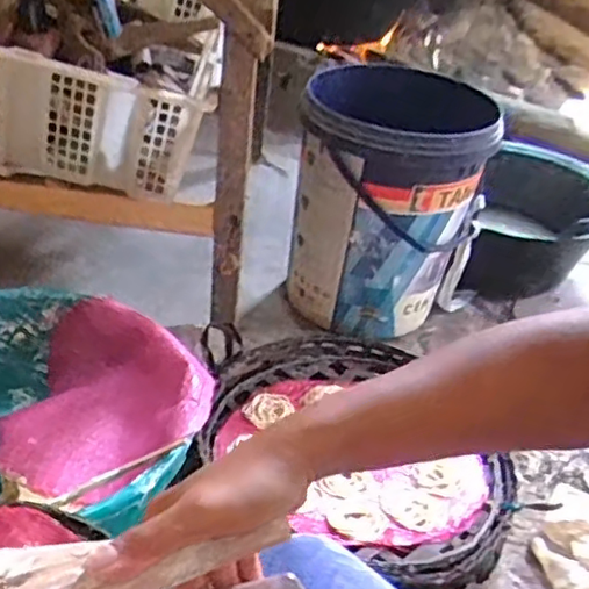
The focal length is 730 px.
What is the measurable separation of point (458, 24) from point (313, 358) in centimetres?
167.4

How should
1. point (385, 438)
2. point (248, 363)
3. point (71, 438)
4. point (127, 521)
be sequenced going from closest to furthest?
point (385, 438) < point (127, 521) < point (71, 438) < point (248, 363)

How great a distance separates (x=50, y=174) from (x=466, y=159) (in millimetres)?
612

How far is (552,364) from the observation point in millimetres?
435

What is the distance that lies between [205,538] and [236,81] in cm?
76.5

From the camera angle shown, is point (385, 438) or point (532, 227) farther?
point (532, 227)

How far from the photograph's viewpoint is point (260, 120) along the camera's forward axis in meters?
2.025

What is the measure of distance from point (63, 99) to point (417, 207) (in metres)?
0.549

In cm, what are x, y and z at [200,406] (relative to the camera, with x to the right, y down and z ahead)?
(-11.5, 13.7, 87.2)

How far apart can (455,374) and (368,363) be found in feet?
2.583

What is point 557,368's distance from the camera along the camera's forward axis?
435mm

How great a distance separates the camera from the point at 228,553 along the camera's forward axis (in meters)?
0.363

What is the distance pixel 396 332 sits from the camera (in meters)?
1.364

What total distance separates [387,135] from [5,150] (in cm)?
53.9

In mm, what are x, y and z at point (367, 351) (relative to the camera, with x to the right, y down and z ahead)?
(117, 98, 1211)

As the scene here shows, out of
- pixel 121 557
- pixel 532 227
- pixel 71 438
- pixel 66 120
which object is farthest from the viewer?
pixel 532 227

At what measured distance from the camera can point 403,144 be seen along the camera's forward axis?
3.648 ft

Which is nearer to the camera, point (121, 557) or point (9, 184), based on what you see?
point (121, 557)

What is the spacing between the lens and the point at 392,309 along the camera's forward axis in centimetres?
132.6

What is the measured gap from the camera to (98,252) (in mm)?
1480

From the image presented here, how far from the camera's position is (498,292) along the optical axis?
150.8 cm

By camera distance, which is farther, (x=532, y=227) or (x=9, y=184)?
(x=532, y=227)

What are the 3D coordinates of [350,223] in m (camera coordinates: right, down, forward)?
(0.086, -0.106, 1.217)
